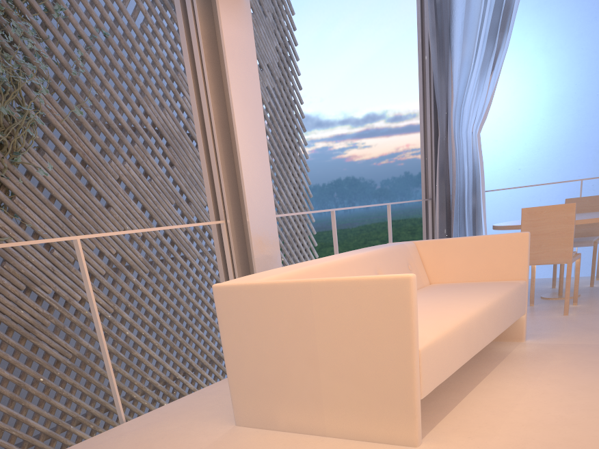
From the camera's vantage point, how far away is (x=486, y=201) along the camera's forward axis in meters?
9.56

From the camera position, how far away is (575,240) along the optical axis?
296cm

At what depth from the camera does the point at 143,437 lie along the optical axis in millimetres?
1350

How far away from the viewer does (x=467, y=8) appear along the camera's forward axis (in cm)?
341

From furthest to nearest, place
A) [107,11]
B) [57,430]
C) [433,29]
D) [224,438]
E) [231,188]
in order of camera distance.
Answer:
[107,11]
[433,29]
[57,430]
[231,188]
[224,438]

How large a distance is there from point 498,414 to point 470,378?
1.02ft

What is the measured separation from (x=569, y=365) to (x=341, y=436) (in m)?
0.77

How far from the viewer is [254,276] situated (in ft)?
4.65

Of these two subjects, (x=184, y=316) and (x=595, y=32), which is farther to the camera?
(x=595, y=32)

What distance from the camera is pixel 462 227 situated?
3.44 meters

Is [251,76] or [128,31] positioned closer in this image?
[251,76]

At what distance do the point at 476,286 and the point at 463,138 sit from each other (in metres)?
1.79

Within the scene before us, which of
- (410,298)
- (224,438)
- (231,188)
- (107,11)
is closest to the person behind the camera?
(410,298)

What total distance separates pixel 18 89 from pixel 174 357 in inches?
66.2

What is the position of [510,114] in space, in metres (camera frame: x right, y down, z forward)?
(3.05, -1.46, 9.38)

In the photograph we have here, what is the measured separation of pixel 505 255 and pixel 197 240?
2.73m

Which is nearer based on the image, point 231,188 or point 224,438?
point 224,438

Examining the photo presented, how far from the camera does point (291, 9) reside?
602 centimetres

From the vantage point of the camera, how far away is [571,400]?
4.18 ft

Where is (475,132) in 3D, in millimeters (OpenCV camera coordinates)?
(937, -446, 3410)

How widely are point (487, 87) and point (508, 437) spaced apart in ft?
8.51

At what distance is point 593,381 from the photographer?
1.40m

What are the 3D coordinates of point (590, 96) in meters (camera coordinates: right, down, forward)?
(3.93, -1.59, 8.82)
